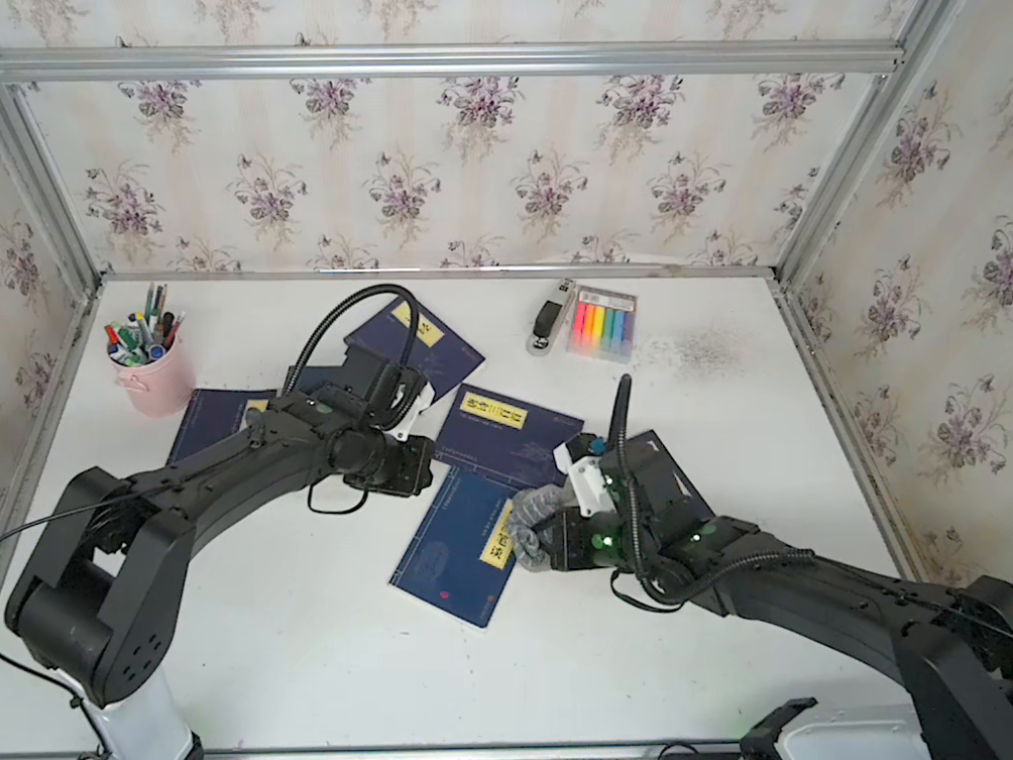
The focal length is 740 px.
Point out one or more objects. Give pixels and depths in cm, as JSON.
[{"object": "grey black stapler", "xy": [548, 327], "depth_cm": 109.9}, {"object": "clear box of highlighters", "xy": [602, 323], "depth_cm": 115.9}]
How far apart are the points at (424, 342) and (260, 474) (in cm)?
58.2
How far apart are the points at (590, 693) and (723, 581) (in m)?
0.288
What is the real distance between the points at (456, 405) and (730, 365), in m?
0.429
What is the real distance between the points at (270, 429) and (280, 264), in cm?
67.9
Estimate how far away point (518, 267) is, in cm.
129.6
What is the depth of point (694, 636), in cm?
85.0
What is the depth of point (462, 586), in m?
0.886
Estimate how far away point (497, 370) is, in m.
1.109
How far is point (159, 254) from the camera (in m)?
1.243
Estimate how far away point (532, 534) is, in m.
0.859
